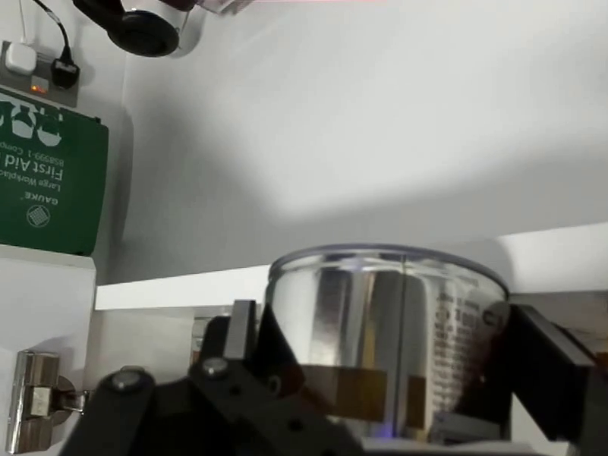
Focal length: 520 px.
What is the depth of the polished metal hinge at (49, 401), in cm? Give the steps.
Real span ~ 6.4 cm
Opposite edges: (43, 450), (55, 354)
Span in the image = sqrt((55 - 43)**2 + (450 - 354)**2) = 97 px
Depth = focal length * real span / span in the image = 520 * 6.4 / 97 = 34.3 cm
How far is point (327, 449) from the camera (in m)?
0.087
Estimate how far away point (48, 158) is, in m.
0.887
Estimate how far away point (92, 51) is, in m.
1.067
